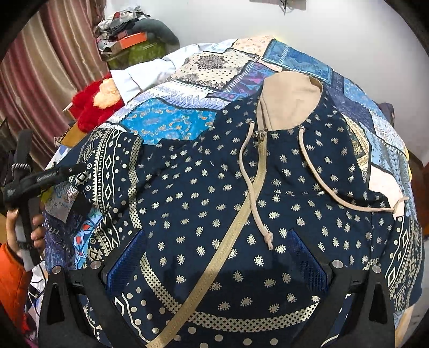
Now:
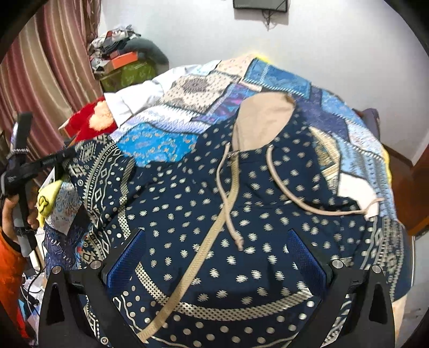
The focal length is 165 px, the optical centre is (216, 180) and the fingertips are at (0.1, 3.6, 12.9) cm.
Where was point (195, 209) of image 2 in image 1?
[214, 196]
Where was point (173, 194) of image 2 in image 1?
[188, 179]
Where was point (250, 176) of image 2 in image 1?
[282, 159]
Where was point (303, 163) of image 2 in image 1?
[337, 149]
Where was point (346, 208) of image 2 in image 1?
[377, 205]
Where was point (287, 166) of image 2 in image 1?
[319, 151]
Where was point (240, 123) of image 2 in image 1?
[265, 100]
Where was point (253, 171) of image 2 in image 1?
[284, 154]
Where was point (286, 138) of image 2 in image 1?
[318, 121]
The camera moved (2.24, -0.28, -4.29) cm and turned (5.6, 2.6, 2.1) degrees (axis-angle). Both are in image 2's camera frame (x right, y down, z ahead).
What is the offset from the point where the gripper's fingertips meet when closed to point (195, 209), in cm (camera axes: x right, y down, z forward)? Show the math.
Same point in image 1: (214, 196)
Lens distortion: small
Corrected for the turn = (214, 196) rotated by (-5.6, -2.6, -2.1) degrees = (207, 213)
Parallax in x = 207 - 195 = 12 px
Pixels from centre = 207 - 216 = -9 px
Depth = (focal length * move right - pixels from centre * move ahead) / parallax = (165 * 2.24 - (-9) * (-4.29)) / 12 = (369.6 - 38.61) / 12 = 330.99 / 12 = 27.6 cm
Right of the camera = (x - centre x) * depth / focal length = (195 - 216) * 27.6 / 165 = -3.5 cm
Down from the camera = (y - centre y) * depth / focal length = (209 - 180) * 27.6 / 165 = 4.9 cm
Offset = (right, down, depth) - fingertips = (-3.5, 4.9, 27.6) - (0.1, 3.6, 12.9) = (-3.6, 1.3, 14.7) cm
Would the fingertips close on that exact spot? no
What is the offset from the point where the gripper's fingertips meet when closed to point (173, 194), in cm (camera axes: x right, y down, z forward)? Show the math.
Same point in image 1: (188, 179)
Lens distortion: small
Corrected for the turn = (188, 179) rotated by (-5.6, -2.6, -2.1) degrees = (180, 196)
Parallax in x = 180 - 173 = 7 px, too small to triangulate
Depth ~ 30.4 cm
Right of the camera = (x - centre x) * depth / focal length = (173 - 216) * 30.4 / 165 = -7.9 cm
Down from the camera = (y - centre y) * depth / focal length = (194 - 180) * 30.4 / 165 = 2.6 cm
Offset = (right, down, depth) - fingertips = (-7.9, 2.6, 30.4) - (0.1, 3.6, 12.9) = (-8.0, -1.0, 17.5) cm
Would the fingertips close on that exact spot? no
